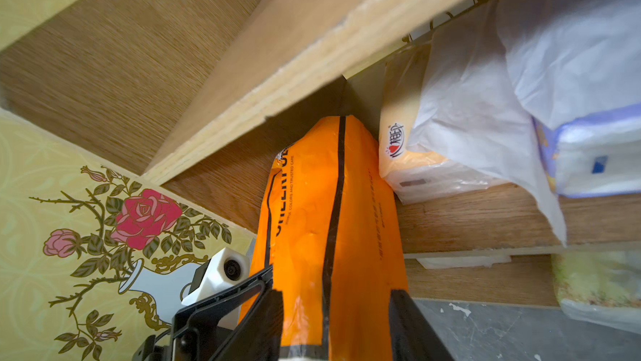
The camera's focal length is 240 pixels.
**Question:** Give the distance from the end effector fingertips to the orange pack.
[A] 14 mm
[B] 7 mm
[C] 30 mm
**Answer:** C

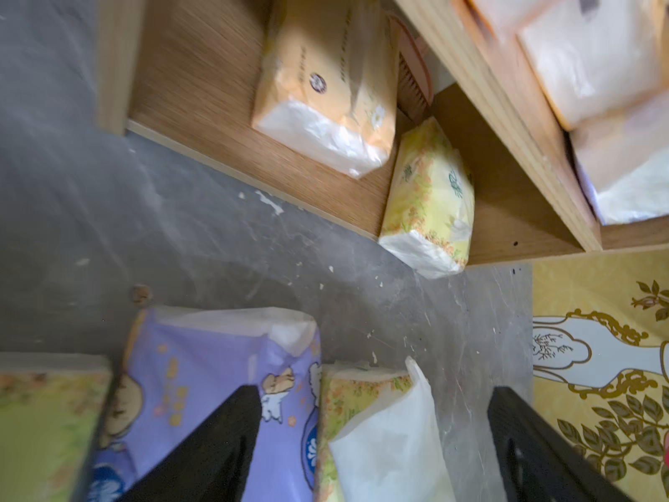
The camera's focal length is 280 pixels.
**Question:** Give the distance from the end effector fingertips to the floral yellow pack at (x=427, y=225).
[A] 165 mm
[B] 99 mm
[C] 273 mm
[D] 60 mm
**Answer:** A

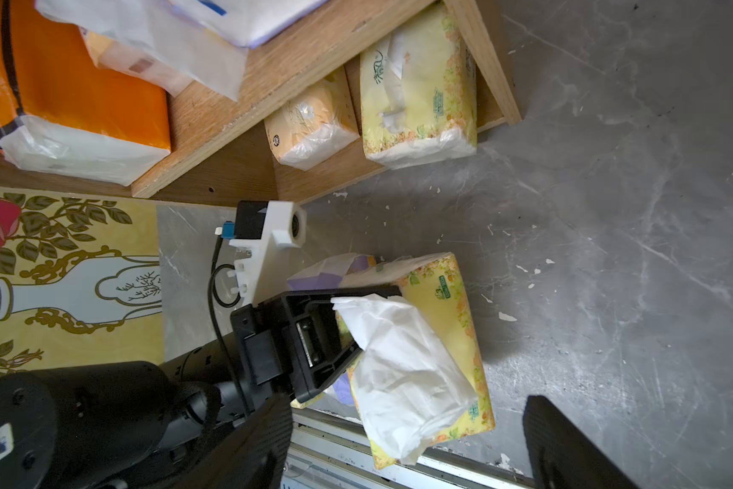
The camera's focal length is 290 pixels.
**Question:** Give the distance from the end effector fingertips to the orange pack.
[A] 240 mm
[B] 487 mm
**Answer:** A

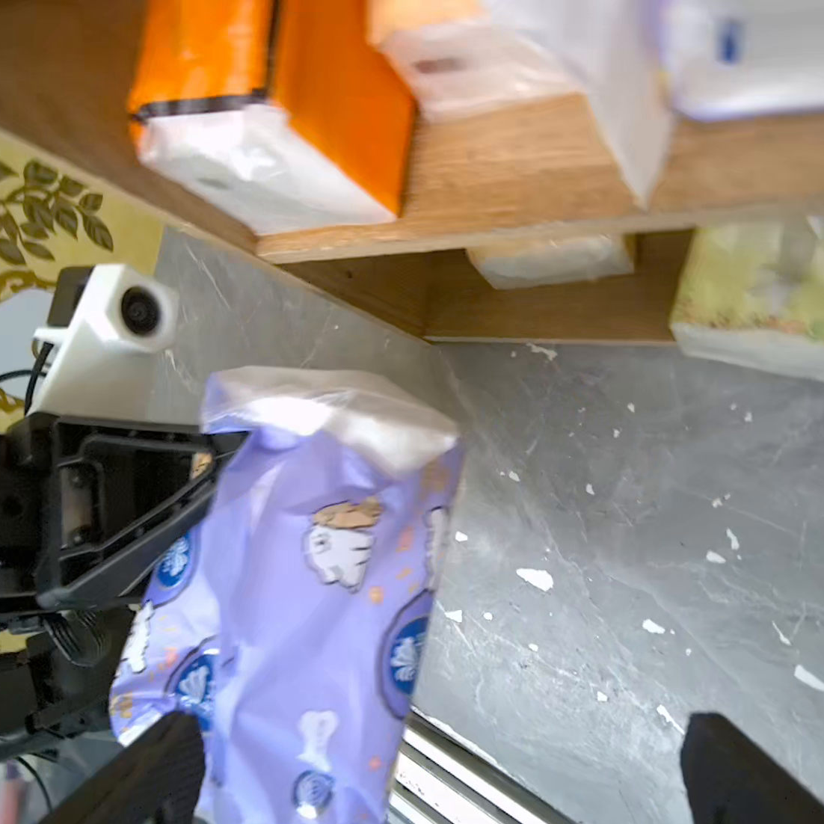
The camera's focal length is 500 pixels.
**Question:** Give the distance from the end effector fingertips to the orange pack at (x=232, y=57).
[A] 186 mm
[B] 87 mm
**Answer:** A

